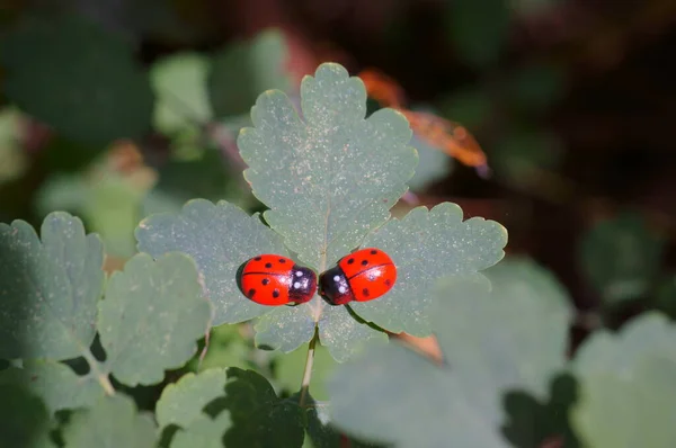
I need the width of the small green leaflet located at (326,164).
0.023 m.
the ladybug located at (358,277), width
0.007 m.
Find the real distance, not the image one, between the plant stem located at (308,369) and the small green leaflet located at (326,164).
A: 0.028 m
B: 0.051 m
A: 0.028 m
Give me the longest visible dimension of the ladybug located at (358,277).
0.011 m.
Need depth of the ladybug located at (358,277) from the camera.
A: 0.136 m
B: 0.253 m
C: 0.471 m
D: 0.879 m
A: 0.136 m
